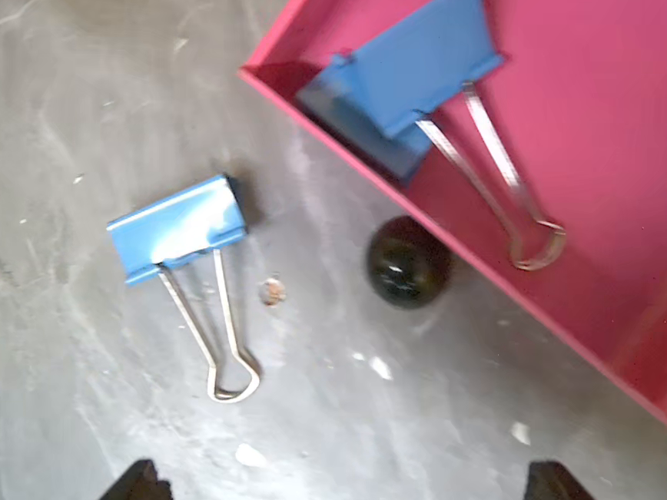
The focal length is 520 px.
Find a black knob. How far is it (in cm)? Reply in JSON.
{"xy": [406, 253], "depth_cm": 17.2}
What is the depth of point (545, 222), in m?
0.192
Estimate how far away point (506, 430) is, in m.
0.188
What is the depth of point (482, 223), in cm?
19.4
